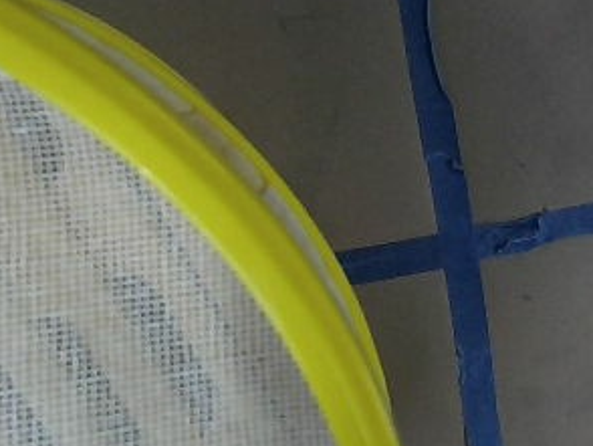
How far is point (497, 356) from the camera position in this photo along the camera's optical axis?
0.26 m

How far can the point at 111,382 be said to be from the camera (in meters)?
0.16

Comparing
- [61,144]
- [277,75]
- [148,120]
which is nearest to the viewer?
[148,120]

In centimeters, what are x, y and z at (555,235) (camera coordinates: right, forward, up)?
(7.3, 25.8, -0.3)

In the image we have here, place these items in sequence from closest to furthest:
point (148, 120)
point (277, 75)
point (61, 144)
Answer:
point (148, 120) < point (61, 144) < point (277, 75)

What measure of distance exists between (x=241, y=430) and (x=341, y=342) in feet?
0.13

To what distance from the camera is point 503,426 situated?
26.7cm

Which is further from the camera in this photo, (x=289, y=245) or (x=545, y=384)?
(x=545, y=384)

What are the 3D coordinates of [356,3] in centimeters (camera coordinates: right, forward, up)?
(1.6, 24.7, 5.8)

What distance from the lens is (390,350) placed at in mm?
262

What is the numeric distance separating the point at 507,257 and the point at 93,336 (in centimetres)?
13.6

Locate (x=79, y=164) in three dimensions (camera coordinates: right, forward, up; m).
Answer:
(-0.035, 0.152, 0.009)

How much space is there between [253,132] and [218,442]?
0.11m

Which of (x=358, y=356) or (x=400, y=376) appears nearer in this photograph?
(x=358, y=356)

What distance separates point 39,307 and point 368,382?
62 millimetres

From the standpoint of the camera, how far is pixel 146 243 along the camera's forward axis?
0.508 feet

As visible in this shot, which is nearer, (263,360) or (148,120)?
(148,120)

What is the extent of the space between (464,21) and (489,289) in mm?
74

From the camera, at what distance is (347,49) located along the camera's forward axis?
24.9 cm

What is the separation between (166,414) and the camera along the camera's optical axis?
162 mm

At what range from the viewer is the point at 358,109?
0.25 m

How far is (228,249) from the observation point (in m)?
0.12

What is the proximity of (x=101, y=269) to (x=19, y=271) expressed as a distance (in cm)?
1.4
